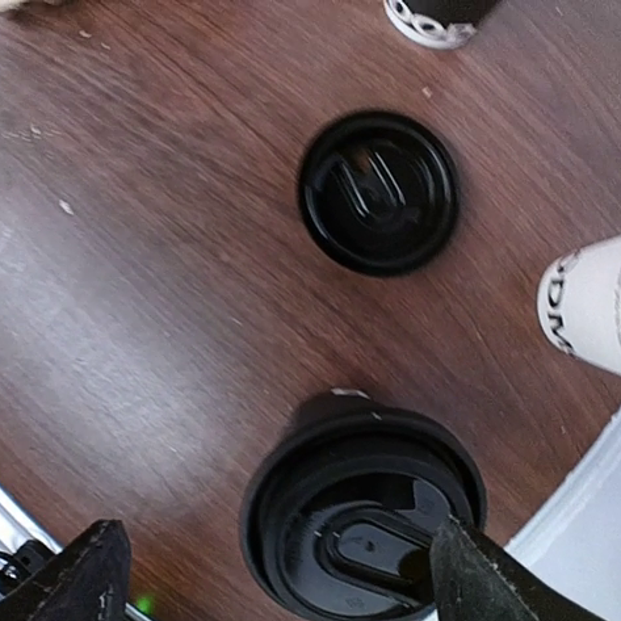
Q1. Which edge of the image, right or left, should be trimmed inward to remove the cup while keeping the lid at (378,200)?
A1. Right

Q2. Suppose the image is cut in two down the middle and only the right piece is saved. Is the cup in the saved piece?
A2. Yes

Q3. Is the gripper's right side, from the camera's view, the side facing the lid?
A3. Yes

